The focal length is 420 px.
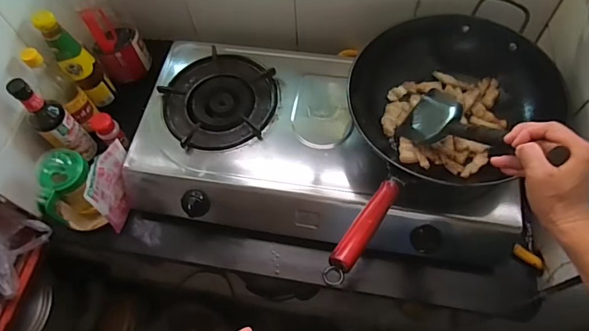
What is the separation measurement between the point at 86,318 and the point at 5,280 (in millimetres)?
447

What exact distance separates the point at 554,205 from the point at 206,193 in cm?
54.9

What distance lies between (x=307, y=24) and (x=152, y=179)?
458 mm

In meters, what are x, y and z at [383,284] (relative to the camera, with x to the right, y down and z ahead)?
(0.190, 0.255, 0.902)

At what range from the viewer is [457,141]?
70.0 cm

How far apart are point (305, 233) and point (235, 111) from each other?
27.2cm

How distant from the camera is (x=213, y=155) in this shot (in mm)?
780

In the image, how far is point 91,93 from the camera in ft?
2.817

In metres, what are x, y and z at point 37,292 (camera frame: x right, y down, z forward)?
(-0.565, 0.278, 0.927)

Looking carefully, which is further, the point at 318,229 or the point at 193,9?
the point at 193,9

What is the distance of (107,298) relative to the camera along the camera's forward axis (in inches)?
46.65

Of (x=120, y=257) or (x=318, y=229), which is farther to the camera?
(x=120, y=257)

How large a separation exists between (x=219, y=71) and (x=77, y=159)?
316 millimetres

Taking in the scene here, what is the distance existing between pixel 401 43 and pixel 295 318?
2.950ft

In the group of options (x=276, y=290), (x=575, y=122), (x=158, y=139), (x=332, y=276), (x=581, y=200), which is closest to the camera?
(x=581, y=200)

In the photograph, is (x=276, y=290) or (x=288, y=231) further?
(x=276, y=290)

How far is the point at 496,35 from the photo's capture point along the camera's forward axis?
2.401ft

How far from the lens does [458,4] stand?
0.786 m

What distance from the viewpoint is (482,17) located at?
0.734 meters

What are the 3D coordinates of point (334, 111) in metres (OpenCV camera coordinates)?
(0.076, -0.102, 0.794)

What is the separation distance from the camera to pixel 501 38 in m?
0.729

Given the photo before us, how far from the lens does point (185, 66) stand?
2.885 ft

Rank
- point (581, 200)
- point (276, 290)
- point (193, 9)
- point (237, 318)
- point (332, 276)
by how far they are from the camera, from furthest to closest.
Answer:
point (237, 318), point (276, 290), point (193, 9), point (332, 276), point (581, 200)
